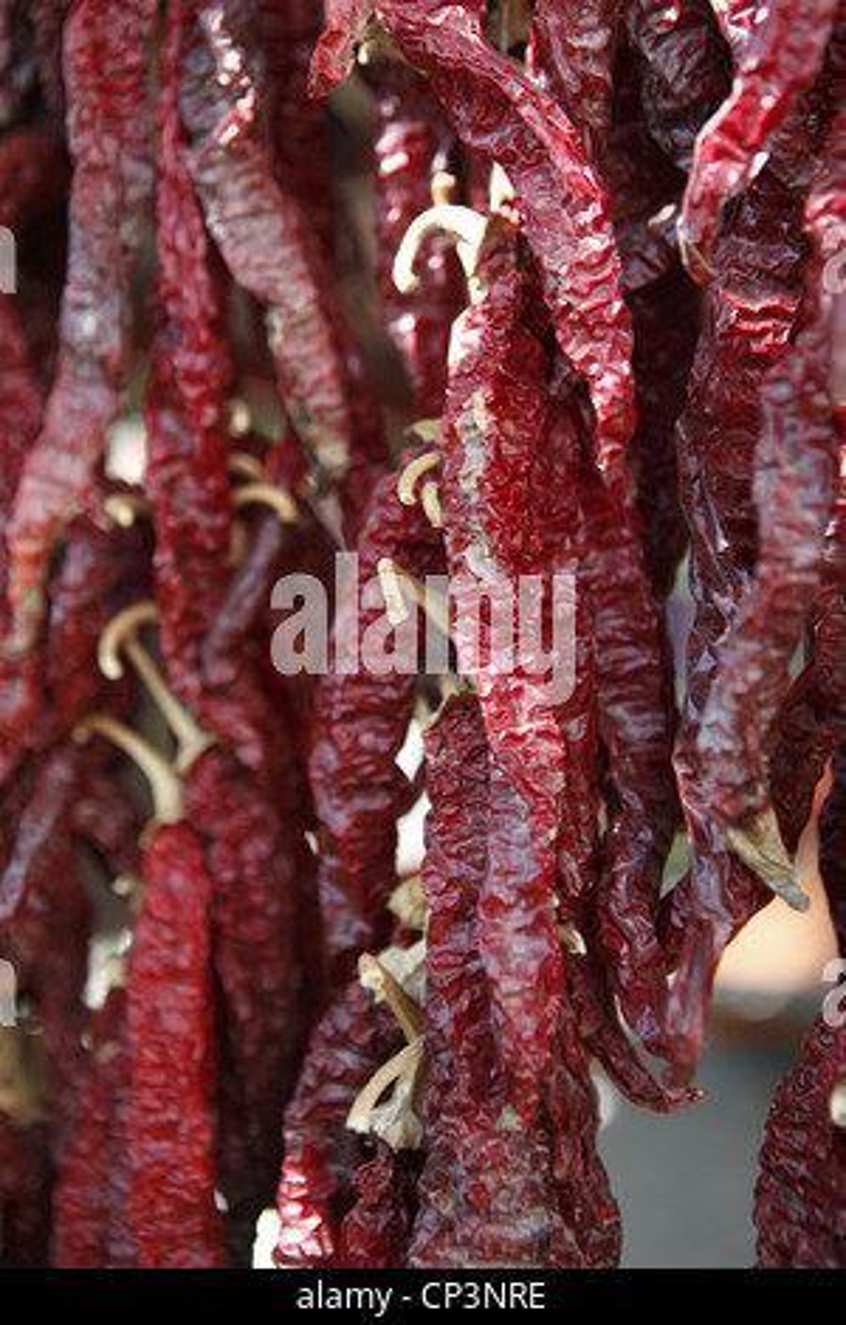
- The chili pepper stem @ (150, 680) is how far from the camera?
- I'd estimate 16.8 inches.
